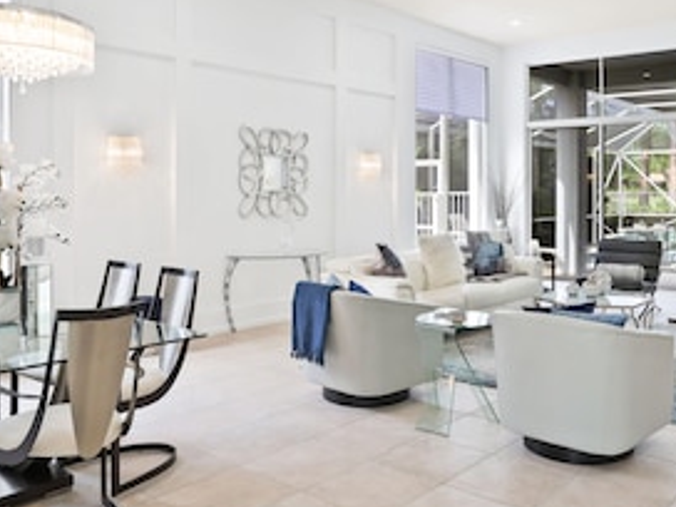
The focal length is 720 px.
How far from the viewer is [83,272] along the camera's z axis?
19.0 feet

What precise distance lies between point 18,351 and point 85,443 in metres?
0.53

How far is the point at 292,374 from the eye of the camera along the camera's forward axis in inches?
204

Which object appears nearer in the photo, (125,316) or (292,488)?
(125,316)

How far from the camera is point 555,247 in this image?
998 centimetres

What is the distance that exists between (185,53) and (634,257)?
16.4 ft

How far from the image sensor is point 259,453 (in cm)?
371

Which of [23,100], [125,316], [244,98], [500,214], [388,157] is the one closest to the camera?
[125,316]

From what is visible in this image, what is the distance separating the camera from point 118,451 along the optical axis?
10.7 ft

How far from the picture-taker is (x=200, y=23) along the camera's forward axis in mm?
6365

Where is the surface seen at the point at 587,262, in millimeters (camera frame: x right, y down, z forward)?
(3512, 107, 9715)

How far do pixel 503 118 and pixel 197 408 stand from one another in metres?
7.06

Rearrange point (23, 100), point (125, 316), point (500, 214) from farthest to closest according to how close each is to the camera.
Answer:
point (500, 214), point (23, 100), point (125, 316)

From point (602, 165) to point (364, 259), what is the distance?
4.58m

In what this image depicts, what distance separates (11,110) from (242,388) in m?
2.58

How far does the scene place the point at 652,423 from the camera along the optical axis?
341cm

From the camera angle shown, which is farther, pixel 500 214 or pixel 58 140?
pixel 500 214

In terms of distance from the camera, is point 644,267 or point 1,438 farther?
point 644,267

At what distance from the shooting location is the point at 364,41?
7877 mm

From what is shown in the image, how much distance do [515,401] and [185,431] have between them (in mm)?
1787

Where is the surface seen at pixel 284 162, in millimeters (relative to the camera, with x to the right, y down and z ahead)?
(-497, -916, 7128)

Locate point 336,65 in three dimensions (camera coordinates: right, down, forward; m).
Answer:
(0.01, -2.02, 7.56)

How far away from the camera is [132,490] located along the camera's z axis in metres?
3.33
